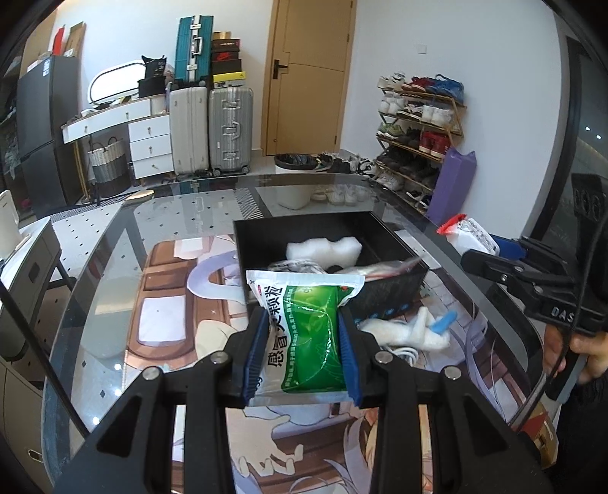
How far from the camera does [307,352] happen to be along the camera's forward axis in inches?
4.18

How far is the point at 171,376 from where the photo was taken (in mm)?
69

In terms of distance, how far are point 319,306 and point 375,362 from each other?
47mm

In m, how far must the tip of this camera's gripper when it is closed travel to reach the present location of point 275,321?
0.018

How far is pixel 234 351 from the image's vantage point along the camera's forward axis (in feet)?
0.274

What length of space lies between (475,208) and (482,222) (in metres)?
0.108

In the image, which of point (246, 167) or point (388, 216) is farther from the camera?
point (246, 167)

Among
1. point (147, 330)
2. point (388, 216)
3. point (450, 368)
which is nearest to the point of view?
point (450, 368)

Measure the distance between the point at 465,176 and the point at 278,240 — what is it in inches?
57.80

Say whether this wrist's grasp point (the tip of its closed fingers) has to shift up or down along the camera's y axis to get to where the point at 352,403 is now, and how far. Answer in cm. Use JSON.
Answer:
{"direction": "down", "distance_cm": 9.6}

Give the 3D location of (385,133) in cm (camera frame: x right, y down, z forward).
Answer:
(64.4, -92.7, 157.6)

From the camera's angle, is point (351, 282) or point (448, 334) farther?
point (448, 334)

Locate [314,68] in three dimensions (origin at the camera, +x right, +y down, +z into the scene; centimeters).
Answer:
(12.6, -191.0, 186.2)

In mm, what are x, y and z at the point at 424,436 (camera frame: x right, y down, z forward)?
(107, 162, 136)

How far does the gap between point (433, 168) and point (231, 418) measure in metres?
1.795

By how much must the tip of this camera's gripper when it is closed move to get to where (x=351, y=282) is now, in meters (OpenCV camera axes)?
(0.028, -0.018, 0.001)

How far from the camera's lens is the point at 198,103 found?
134.9 cm

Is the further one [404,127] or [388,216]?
[404,127]

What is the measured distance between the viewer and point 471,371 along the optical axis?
18.8 centimetres

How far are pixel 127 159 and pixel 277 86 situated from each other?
5.120ft

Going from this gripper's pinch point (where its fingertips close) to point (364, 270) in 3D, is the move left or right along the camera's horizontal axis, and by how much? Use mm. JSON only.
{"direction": "right", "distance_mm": 54}

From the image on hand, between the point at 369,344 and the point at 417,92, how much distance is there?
1.712 meters

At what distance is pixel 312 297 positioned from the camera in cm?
12.1

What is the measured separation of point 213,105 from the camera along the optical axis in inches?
55.39

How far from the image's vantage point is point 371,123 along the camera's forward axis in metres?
2.034

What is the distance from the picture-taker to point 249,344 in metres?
0.088

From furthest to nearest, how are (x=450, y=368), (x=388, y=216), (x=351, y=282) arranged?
(x=388, y=216) → (x=351, y=282) → (x=450, y=368)
